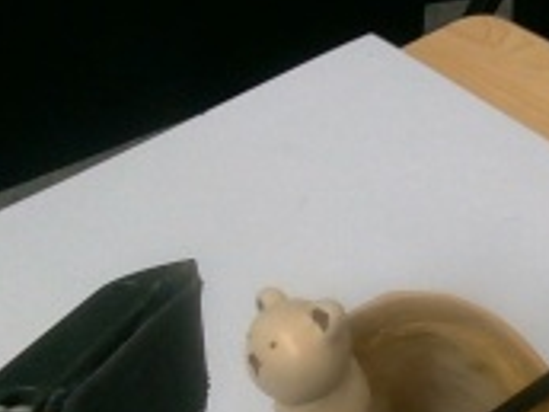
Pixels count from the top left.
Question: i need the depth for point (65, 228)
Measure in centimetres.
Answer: 37.8 centimetres

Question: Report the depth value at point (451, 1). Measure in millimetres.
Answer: 1459 millimetres

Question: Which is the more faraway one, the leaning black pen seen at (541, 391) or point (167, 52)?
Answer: point (167, 52)

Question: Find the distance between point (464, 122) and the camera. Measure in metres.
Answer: 0.373 metres

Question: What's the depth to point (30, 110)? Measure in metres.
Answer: 1.152 metres

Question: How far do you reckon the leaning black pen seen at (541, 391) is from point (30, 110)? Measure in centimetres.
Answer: 109.3 centimetres

